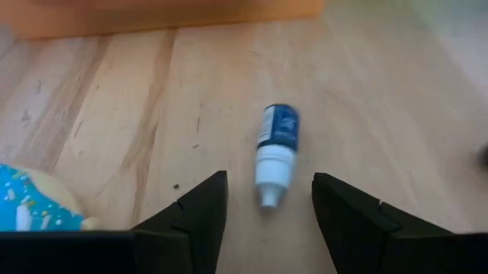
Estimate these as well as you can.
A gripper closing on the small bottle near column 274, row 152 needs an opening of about 17 mm.
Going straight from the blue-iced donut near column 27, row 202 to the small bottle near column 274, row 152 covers 89 mm.
